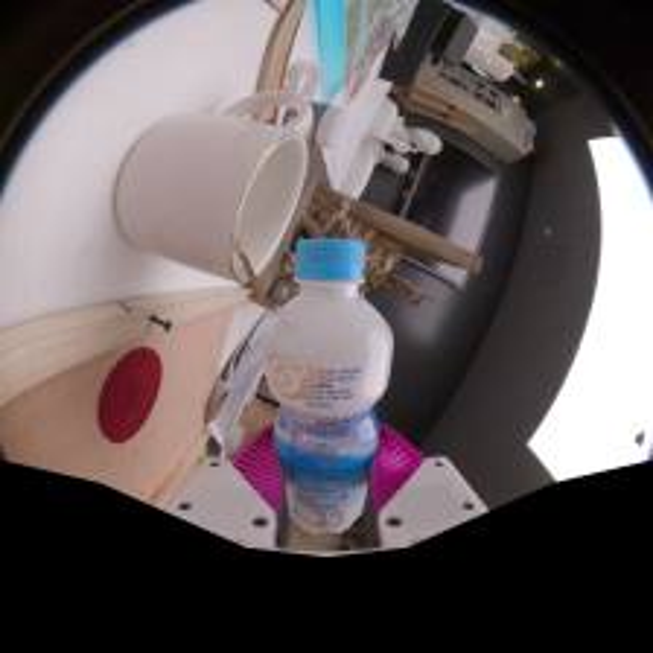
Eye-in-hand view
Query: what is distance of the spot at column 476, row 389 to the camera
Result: roughly 2.41m
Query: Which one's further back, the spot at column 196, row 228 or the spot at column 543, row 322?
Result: the spot at column 543, row 322
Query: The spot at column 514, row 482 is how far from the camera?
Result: roughly 1.37m
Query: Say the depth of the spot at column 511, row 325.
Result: roughly 2.18m
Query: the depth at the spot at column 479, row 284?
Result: roughly 2.39m
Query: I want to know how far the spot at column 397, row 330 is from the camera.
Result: roughly 2.56m
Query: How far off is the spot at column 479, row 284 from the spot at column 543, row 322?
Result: roughly 0.87m
